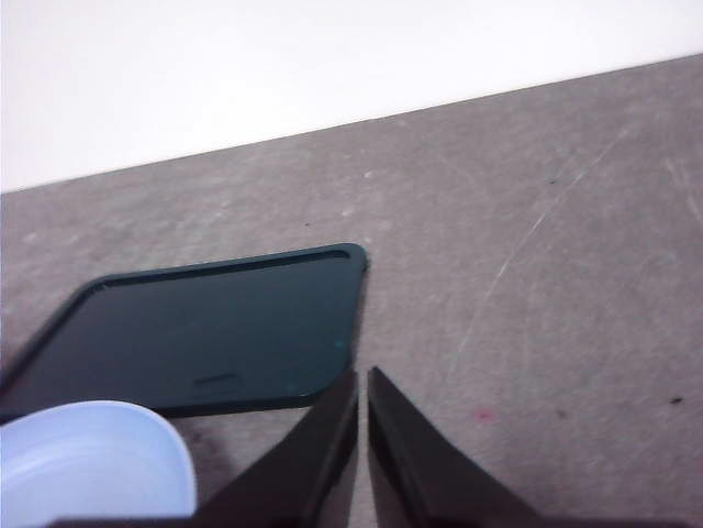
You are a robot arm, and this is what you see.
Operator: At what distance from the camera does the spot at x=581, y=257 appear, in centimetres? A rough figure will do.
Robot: About 34 cm
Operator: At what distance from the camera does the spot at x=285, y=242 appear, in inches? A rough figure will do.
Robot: About 18 in
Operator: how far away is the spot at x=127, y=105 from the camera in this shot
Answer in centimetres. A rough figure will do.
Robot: About 72 cm
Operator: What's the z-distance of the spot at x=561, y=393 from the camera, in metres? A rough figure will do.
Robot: About 0.26 m
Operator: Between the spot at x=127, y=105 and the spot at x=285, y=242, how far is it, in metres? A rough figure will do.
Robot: About 0.43 m
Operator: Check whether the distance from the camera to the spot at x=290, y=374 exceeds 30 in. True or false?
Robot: False
